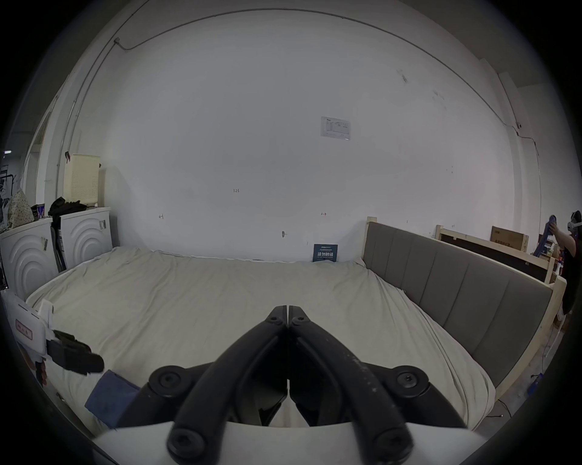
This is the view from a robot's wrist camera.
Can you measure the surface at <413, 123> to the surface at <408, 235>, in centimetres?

About 119.8 cm

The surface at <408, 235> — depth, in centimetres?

About 68.8 cm

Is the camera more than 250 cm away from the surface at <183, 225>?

No

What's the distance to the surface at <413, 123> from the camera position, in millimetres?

About 1070 mm

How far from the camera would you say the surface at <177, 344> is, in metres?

About 0.353 m

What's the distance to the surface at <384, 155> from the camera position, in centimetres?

About 112.3 cm

